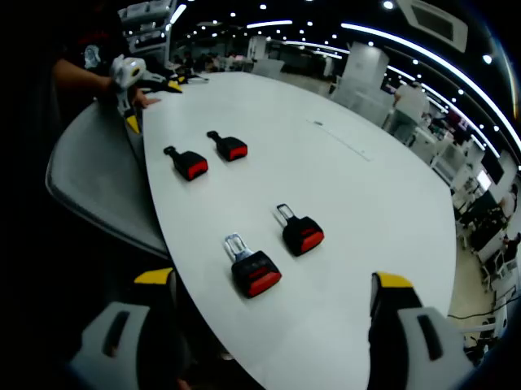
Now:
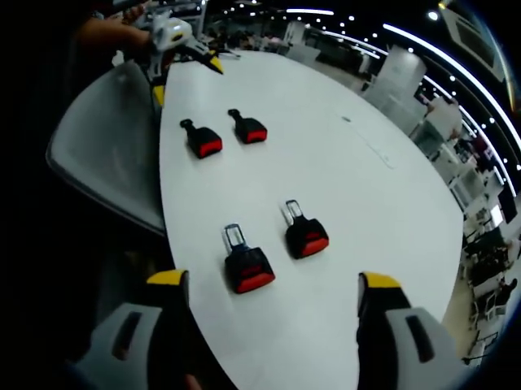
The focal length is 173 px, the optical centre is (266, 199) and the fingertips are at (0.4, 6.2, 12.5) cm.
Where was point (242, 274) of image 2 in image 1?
[250, 277]
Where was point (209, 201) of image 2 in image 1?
[205, 218]
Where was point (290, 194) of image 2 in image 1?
[279, 199]
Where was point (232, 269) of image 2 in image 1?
[239, 275]
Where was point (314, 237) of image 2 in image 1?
[309, 232]
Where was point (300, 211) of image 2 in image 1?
[292, 213]
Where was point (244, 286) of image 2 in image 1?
[254, 288]
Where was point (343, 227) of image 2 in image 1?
[334, 220]
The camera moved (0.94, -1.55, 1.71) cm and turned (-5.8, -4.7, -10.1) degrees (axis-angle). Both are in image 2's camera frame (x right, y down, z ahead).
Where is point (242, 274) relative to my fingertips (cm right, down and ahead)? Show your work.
Same point in image 1: (250, 277)
Lens distortion: small
With the camera's turn undone = (250, 277) rotated by (5.8, 4.7, 10.1) degrees = (253, 254)
Shift in y = 254 - 274 = -20 px
Pixels from centre = 254 - 199 = 55 px
Depth = (focal length · move down - pixels from centre · move ahead) / shift = (173 · (-1.55) - 55 · 1.71) / (-20) = (-268.15 - 94.05) / (-20) = -362.2 / (-20) = 18.1 cm
Right of the camera ≈ -2.6 cm
Down from the camera ≈ 8.5 cm
Offset = (right, down, depth) - fingertips = (-2.6, 8.5, 18.1) - (0.4, 6.2, 12.5) = (-3.0, 2.3, 5.6) cm
Would closing now pinch that exact spot? no
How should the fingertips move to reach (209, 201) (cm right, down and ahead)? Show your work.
Same point in image 1: (205, 218)
Lens distortion: too large to triangulate
Depth by eye ≈ 24.8 cm
Right of the camera ≈ -8.4 cm
Down from the camera ≈ 0.4 cm
Offset = (right, down, depth) - fingertips = (-8.4, 0.4, 24.8) - (0.4, 6.2, 12.5) = (-8.8, -5.8, 12.3) cm
Would closing now pinch that exact spot? no
